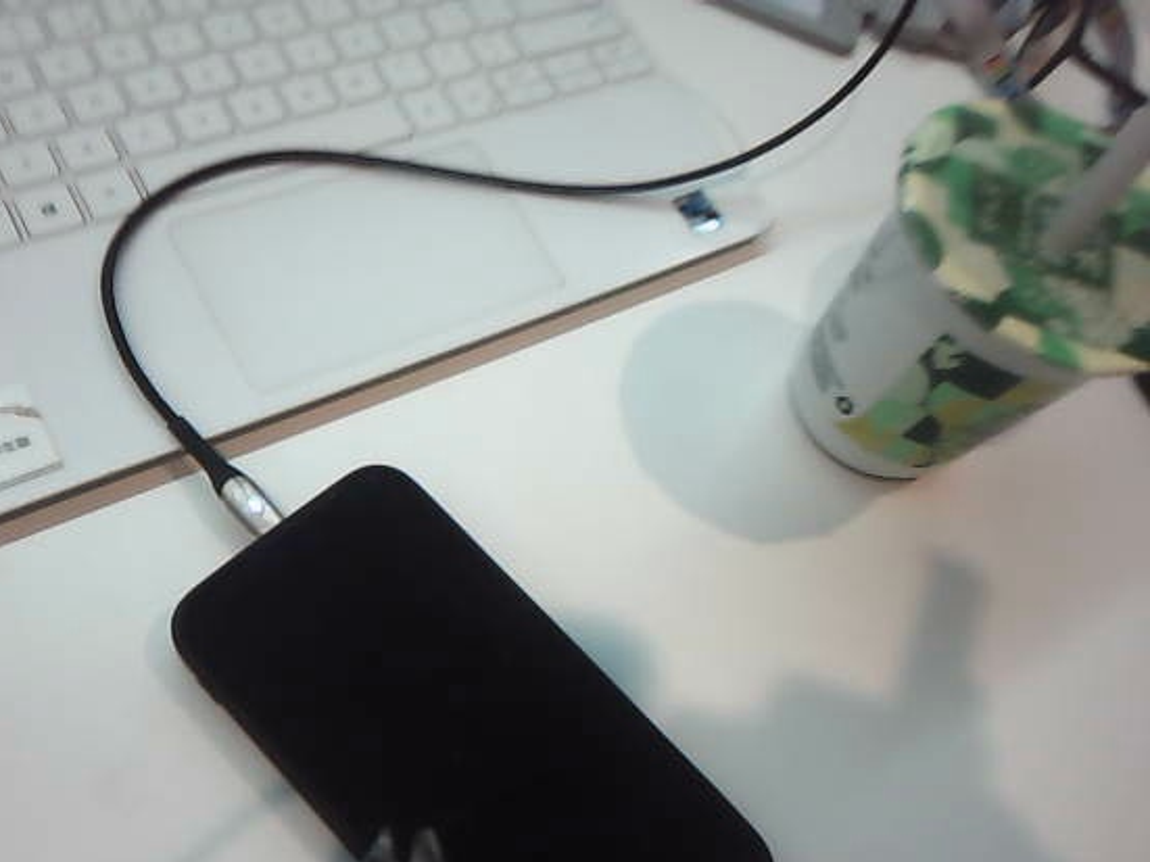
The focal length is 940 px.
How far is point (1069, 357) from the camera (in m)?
0.233
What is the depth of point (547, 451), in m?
0.304
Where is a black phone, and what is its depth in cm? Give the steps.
Location: (410, 689)
Edges: (401, 838), (587, 658)
Size in the image = √((587 - 401)² + (838 - 658)²) = 259 px
True size ≈ 6.9 cm
Distance = focal length × true size / size in the image = 940 × 6.9 / 259 = 25.0 cm
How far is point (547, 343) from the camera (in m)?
0.321
